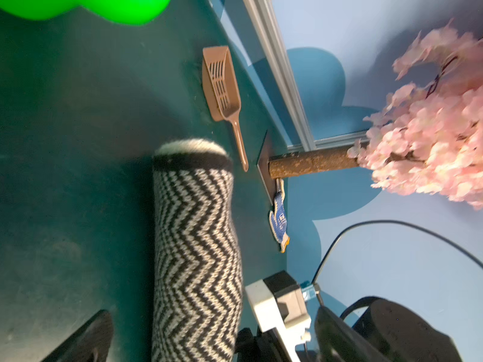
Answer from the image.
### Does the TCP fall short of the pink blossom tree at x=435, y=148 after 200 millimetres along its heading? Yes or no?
Yes

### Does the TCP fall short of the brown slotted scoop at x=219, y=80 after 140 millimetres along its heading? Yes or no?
Yes

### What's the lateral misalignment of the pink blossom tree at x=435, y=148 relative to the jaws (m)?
0.36 metres right

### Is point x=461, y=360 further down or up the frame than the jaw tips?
Down

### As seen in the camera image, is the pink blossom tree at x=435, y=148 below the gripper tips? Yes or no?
No

